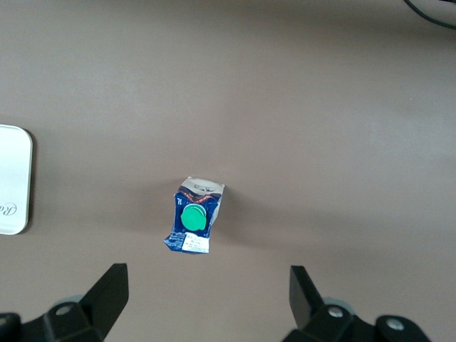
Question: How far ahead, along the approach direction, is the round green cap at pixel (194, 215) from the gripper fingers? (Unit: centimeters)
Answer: 18.1cm

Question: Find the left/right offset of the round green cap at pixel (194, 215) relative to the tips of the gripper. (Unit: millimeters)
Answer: left: 32mm

